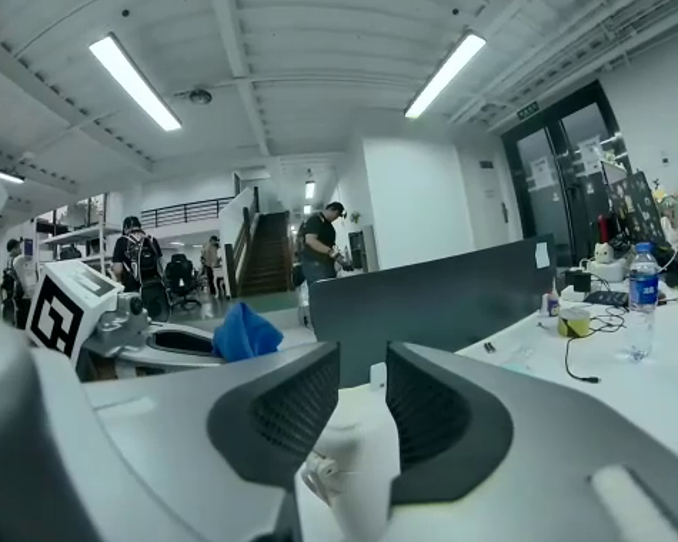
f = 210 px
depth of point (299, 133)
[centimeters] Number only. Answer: 284
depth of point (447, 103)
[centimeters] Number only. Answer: 220
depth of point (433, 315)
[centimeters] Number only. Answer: 47
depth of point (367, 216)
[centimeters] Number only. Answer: 262
